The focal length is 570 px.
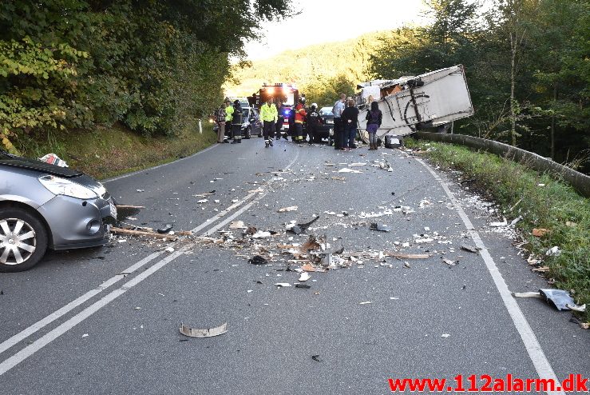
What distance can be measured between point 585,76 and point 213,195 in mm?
23622

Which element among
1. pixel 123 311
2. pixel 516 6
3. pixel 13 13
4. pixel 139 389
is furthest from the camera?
pixel 516 6

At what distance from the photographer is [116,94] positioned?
18172 mm

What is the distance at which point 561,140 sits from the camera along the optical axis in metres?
36.2

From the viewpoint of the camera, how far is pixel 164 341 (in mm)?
4496

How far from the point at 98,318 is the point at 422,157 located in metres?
16.8

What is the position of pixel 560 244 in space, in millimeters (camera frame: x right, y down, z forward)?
(3344, 589, 7164)

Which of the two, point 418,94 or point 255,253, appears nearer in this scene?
point 255,253

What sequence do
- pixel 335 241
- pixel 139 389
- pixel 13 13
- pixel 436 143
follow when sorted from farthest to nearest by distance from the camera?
1. pixel 436 143
2. pixel 13 13
3. pixel 335 241
4. pixel 139 389

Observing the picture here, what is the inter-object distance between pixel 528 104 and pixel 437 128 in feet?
20.1

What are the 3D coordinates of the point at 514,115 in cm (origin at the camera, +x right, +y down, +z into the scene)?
(1079, -402, 2791)

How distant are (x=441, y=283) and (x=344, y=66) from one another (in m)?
75.1

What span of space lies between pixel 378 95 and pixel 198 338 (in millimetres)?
22065

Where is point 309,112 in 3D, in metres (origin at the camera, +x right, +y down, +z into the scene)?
(0.71, -4.18, 27.92)

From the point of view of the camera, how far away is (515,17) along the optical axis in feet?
102

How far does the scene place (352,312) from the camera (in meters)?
5.19

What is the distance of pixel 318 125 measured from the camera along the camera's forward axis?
91.6 feet

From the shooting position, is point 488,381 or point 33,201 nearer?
point 488,381

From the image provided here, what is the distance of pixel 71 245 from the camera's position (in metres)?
6.55

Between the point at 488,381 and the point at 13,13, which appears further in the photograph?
the point at 13,13

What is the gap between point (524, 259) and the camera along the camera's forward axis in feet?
23.1

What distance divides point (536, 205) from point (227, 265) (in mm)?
5243

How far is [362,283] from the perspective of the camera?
6047mm
